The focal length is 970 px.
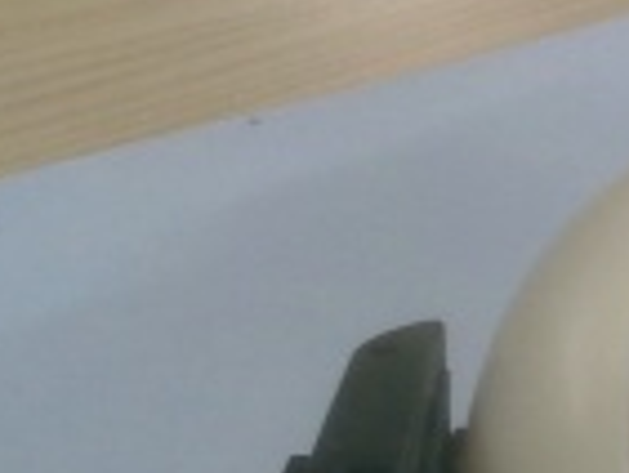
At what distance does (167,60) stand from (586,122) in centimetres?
10.9

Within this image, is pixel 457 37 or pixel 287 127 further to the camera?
pixel 457 37

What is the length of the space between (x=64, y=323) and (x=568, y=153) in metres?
0.11

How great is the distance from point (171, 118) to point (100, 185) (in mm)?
43

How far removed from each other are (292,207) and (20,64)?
0.307 feet

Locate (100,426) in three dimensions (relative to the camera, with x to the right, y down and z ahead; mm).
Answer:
(-39, 35, 186)

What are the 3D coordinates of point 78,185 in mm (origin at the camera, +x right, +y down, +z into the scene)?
(-47, -10, 213)

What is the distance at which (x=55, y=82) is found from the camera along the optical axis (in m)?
0.26

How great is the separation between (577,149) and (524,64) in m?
0.03

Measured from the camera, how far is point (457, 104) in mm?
220

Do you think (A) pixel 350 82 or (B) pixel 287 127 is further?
(A) pixel 350 82

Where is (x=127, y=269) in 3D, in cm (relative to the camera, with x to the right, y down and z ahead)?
(-3.6, 0.7, 20.3)

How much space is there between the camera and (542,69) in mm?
224

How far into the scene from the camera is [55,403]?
18.9 cm

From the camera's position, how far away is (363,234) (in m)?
0.20

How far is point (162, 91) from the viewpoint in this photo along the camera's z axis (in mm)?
256

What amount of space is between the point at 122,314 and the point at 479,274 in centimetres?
7.1

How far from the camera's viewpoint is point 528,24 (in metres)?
0.26

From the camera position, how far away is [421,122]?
218 millimetres

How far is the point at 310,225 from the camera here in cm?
20.6
